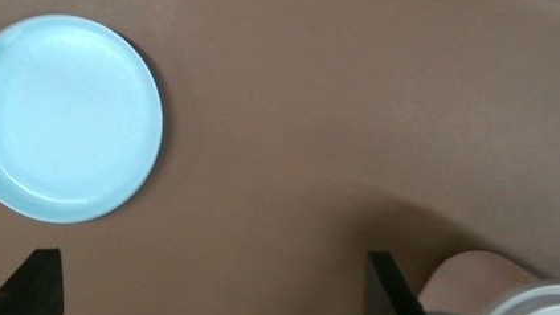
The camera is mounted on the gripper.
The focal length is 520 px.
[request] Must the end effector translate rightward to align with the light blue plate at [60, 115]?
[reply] No
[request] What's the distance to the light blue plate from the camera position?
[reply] 466mm
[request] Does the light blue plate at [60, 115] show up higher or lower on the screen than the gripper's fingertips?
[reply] Higher
